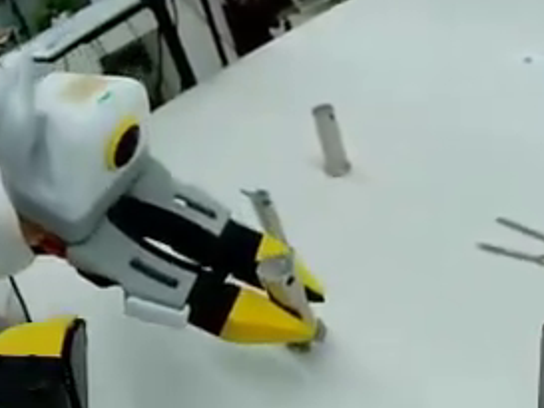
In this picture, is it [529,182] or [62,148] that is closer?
[62,148]

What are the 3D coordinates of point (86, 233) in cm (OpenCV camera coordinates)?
(-8.9, 1.7, 19.2)

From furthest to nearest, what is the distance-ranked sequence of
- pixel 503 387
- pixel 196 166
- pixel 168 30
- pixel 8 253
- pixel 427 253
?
pixel 168 30 > pixel 196 166 > pixel 427 253 > pixel 8 253 > pixel 503 387

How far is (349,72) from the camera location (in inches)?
21.77

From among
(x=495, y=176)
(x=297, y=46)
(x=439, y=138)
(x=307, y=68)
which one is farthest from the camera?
(x=297, y=46)

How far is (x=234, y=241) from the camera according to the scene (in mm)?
233

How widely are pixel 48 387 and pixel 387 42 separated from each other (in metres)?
0.632

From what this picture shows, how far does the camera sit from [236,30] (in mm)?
2318

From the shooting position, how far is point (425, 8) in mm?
693

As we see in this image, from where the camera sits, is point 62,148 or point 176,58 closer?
point 62,148

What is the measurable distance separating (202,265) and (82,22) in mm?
646

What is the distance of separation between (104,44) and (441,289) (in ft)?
6.592

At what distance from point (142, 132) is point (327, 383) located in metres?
0.172

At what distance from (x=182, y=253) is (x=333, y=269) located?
114 millimetres

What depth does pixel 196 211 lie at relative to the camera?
0.777 ft

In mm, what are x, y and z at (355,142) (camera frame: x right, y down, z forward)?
(84, -61, 416)

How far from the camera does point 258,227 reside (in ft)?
1.183

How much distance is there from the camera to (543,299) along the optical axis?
0.219 metres

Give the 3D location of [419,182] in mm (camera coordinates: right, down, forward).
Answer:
(123, -16, 341)

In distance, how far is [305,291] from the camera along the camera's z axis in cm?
23.4

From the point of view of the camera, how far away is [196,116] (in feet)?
1.928

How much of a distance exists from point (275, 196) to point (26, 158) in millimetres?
250

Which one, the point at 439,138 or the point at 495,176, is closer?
the point at 495,176
